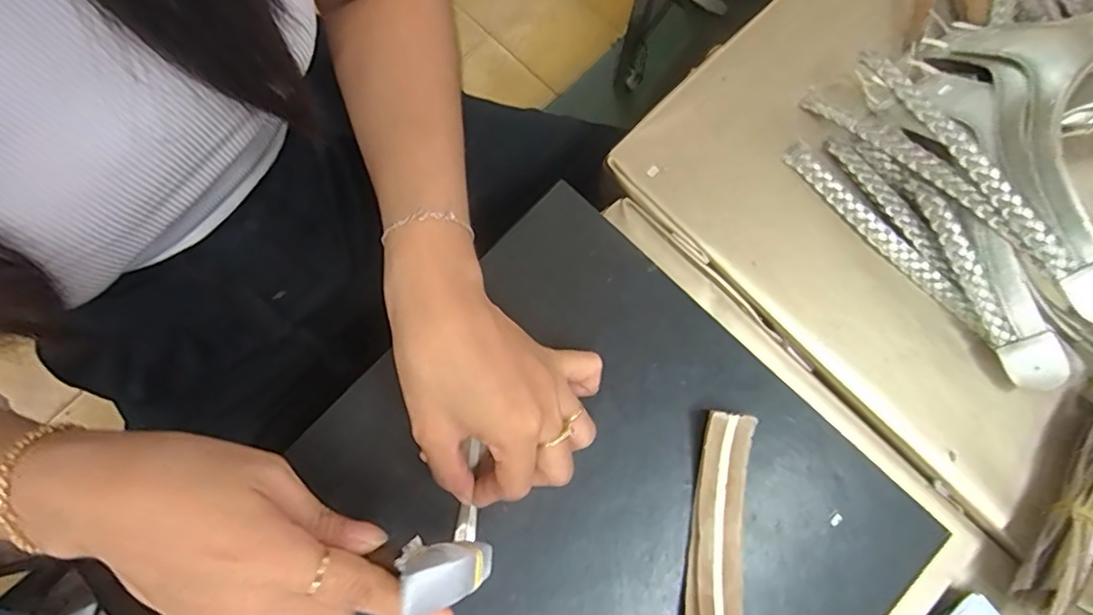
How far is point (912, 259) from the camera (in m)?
0.335
